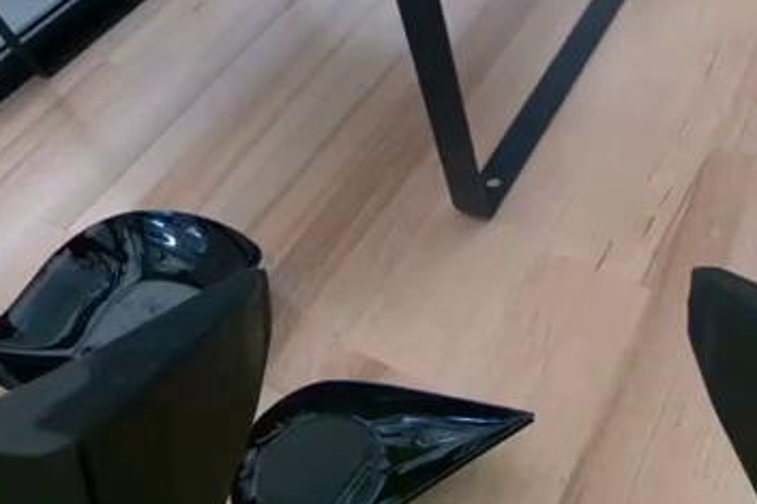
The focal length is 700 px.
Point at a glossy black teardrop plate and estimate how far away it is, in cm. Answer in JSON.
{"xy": [359, 442], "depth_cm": 22.1}
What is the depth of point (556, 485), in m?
0.211
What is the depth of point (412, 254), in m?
0.281
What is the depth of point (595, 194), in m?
0.282
